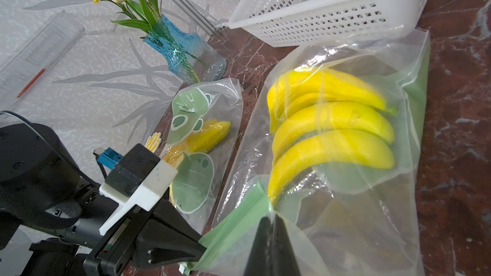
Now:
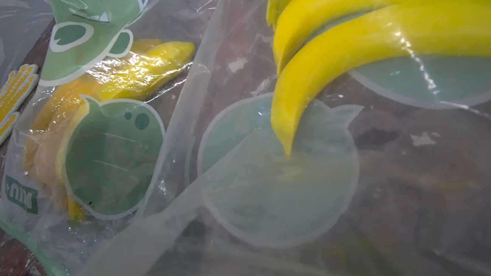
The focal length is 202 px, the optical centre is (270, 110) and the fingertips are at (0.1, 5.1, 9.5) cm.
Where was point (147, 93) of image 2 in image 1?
[208, 149]
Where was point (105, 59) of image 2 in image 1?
[191, 133]
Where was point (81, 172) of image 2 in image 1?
[178, 190]
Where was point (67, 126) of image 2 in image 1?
[174, 166]
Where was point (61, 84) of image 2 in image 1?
[173, 146]
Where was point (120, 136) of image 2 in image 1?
[195, 171]
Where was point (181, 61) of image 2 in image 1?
[223, 132]
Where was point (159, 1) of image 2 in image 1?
[215, 103]
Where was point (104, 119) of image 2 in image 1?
[189, 162]
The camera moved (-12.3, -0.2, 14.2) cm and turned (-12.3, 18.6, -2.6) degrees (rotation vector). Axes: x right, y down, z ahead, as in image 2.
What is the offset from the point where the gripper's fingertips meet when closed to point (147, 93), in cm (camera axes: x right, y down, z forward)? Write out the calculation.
Match in image 1: (208, 149)
Lens distortion: small
Without the rotation = (208, 149) rotated by (12.3, -18.6, 2.6) degrees = (126, 103)
Shift in x = 126 - 147 = -21 px
Pixels from centre = 126 - 270 = -144 px
Depth = (focal length · move right - pixels from centre · move ahead) / shift = (202 · (-12.3) - (-144) · 14.2) / (-21) = (-2484.6 - (-2044.8)) / (-21) = -439.8 / (-21) = 20.9 cm
Right of the camera ≈ -12.7 cm
Down from the camera ≈ -1.6 cm
Offset = (right, down, depth) - fingertips = (-12.7, -1.6, 20.9) - (0.1, 5.1, 9.5) = (-12.8, -6.7, 11.4) cm
Between the fingers? no
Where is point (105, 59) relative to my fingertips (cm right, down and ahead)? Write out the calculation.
Match in image 1: (191, 133)
Lens distortion: small, but non-square pixels can throw off triangulation
Depth ≈ 19.1 cm
Right of the camera ≈ -15.6 cm
Down from the camera ≈ -4.5 cm
Offset = (right, down, depth) - fingertips = (-15.6, -4.5, 19.1) - (0.1, 5.1, 9.5) = (-15.7, -9.6, 9.6) cm
Between the fingers? no
